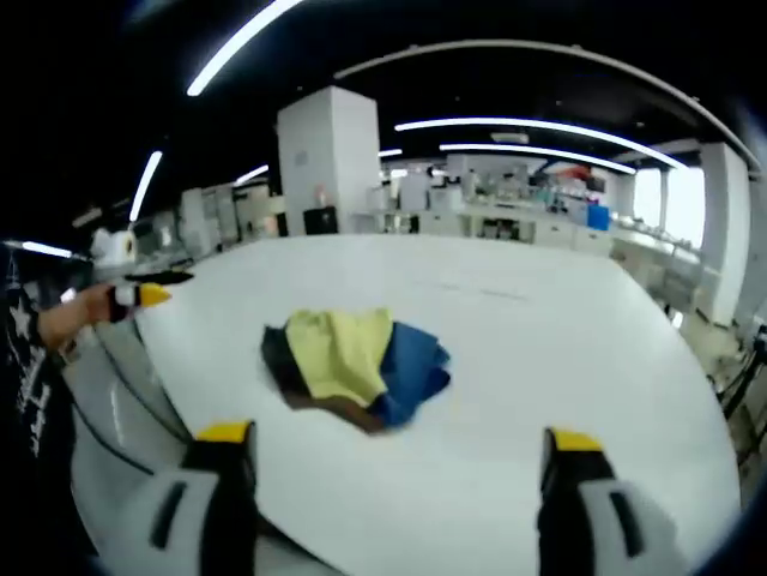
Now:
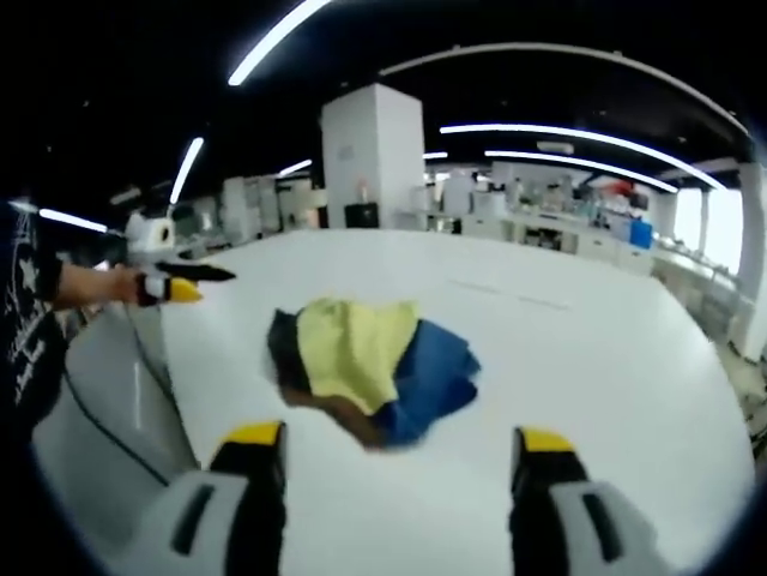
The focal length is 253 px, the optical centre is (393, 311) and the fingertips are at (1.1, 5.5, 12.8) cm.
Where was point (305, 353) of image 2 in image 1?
[300, 362]
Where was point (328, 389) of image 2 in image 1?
[326, 391]
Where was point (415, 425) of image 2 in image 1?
[405, 410]
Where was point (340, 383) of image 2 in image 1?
[336, 384]
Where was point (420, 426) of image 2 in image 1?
[408, 410]
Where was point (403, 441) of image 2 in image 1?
[395, 424]
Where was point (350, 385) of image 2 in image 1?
[345, 385]
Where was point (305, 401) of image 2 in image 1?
[306, 403]
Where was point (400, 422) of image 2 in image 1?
[393, 410]
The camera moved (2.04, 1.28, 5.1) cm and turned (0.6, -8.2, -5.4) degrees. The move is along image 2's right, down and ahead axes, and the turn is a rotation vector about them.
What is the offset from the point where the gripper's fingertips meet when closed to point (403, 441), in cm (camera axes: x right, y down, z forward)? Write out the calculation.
In image 1: (395, 424)
Lens distortion: too large to triangulate
Depth by eye ≈ 20.4 cm
Right of the camera ≈ 0.8 cm
Down from the camera ≈ 11.5 cm
Offset = (right, down, depth) − fingertips = (0.8, 11.5, 20.4) − (1.1, 5.5, 12.8) = (-0.3, 6.0, 7.6) cm
Would the fingertips close on that exact spot? no
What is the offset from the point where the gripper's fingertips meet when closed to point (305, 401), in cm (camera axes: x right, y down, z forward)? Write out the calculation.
In image 1: (306, 403)
Lens distortion: small
Without the rotation = (306, 403) rotated by (-0.6, 8.2, 5.4) degrees = (337, 396)
Disparity in x = 337 − 305 = 32 px
Pixels from centre = 337 − 393 = -56 px
Depth = (focal length × move right − pixels from centre × move ahead) ÷ disparity = (253 × 2.04 − (-56) × 5.1) ÷ 32 = (516.12 − (-285.6)) ÷ 32 = 801.72 ÷ 32 = 25.1 cm
Right of the camera ≈ -9.7 cm
Down from the camera ≈ 9.8 cm
Offset = (right, down, depth) − fingertips = (-9.7, 9.8, 25.1) − (1.1, 5.5, 12.8) = (-10.8, 4.3, 12.3) cm
Would the fingertips close on that exact spot? no
